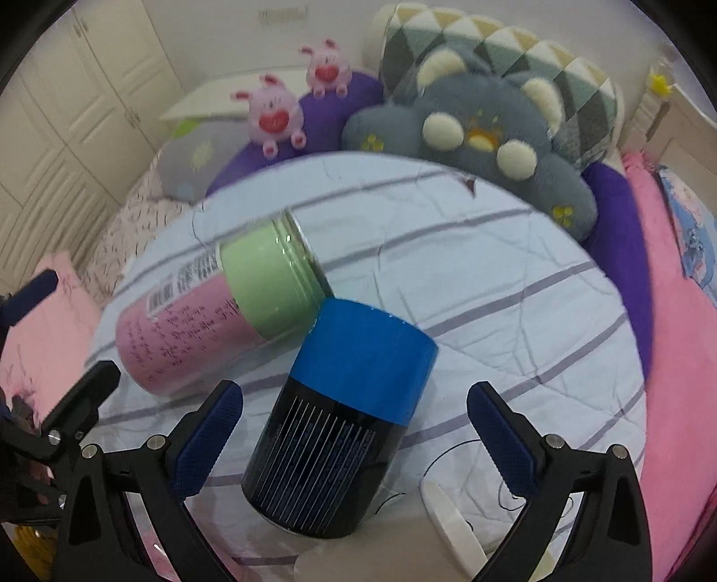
> Depth check: which is nearer the camera, point (233, 292) or point (373, 160)?
A: point (233, 292)
B: point (373, 160)
A
> Find the distance between point (398, 411) and the camera.
A: 23 millimetres
B: 50 millimetres
C: 109 millimetres
D: 10 millimetres
C
> How much distance separates the camera from point (140, 371)?
A: 228 millimetres
B: 121 millimetres
B
> What's the camera depth reading for point (185, 457)?
A: 21 millimetres
B: 36 millimetres
C: 62 millimetres
D: 108 millimetres
C
> Say the depth of point (387, 412).
A: 220 millimetres
B: 51 millimetres
C: 106 millimetres
D: 457 millimetres
C
> From the camera, how far is point (584, 378)?
A: 143 millimetres
B: 203 millimetres
A
> How far would I have to move to get from point (140, 371) to point (387, 412) in a straight line?
A: 84 millimetres
B: 136 millimetres
B
